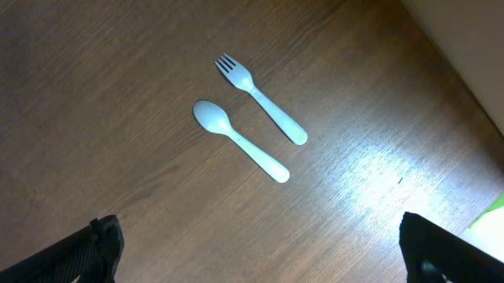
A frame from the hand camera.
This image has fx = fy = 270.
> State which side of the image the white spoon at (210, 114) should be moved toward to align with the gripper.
right
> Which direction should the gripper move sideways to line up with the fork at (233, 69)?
left
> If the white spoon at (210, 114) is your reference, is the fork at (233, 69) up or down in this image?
up
